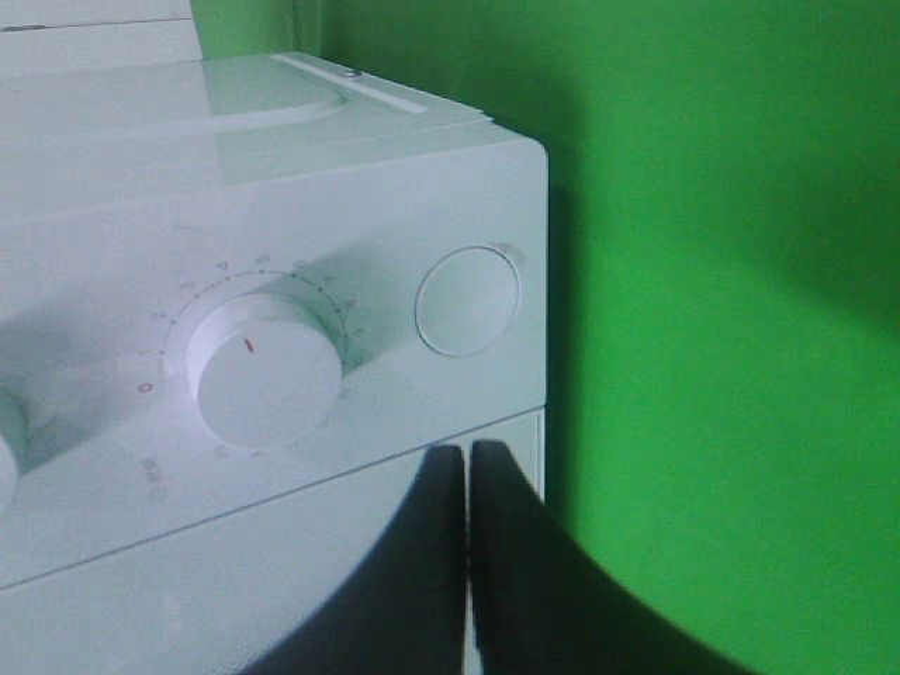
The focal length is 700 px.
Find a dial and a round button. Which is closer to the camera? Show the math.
Dial: pixel (267, 374), depth ≈ 17.6 cm
Round button: pixel (467, 300), depth ≈ 21.2 cm
Compare the depths: 17.6 < 21.2
Closer: dial
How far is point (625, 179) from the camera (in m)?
0.203
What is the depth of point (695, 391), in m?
0.197
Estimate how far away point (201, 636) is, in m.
0.219
